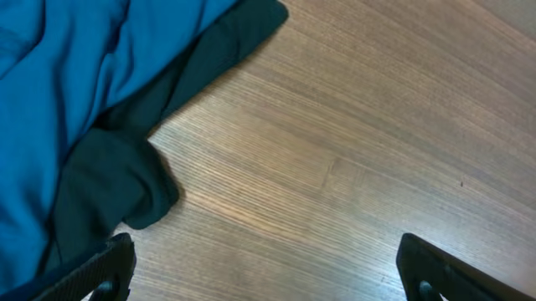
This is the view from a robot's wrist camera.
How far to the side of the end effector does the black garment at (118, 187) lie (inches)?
Left by 4.2 inches
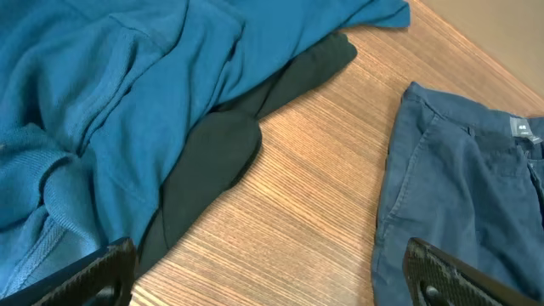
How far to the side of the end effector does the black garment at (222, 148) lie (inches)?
Left by 1.7 inches
